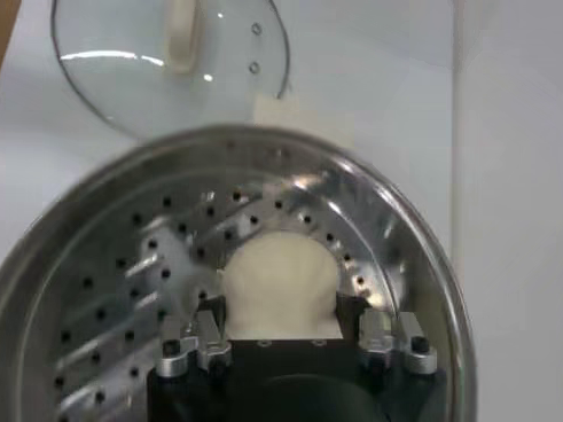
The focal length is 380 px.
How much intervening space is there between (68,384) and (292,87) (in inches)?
16.41

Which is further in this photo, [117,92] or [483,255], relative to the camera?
[483,255]

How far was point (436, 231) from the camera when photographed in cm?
53.6

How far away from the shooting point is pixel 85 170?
0.41 meters

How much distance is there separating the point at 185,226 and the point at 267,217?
0.215 ft

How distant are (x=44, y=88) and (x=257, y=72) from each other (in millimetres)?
251

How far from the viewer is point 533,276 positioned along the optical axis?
1.473 ft

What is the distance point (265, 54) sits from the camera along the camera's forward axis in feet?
1.66

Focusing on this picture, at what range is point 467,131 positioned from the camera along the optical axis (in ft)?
1.91

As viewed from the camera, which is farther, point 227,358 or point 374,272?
point 374,272

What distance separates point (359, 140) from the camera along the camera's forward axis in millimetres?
524

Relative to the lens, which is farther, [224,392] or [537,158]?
[537,158]

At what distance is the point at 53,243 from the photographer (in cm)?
21.9

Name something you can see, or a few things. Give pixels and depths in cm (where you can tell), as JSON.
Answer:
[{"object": "baozi", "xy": [280, 276]}, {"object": "steel basket", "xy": [126, 287], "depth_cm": 25.9}]

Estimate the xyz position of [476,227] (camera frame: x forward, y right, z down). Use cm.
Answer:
(53.4, 27.0, 2.3)

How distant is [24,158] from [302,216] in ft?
0.99

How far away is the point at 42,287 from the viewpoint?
0.761 ft

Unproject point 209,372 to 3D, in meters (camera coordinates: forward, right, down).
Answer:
(0.146, -0.029, 0.063)
